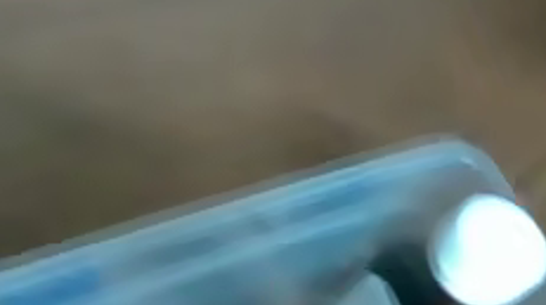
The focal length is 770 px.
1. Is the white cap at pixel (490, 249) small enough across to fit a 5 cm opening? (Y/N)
Y
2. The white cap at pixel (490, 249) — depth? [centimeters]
Around 23.4 cm
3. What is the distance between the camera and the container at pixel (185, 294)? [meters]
Around 0.284 m
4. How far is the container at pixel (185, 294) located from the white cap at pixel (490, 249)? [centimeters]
Around 11.3 cm
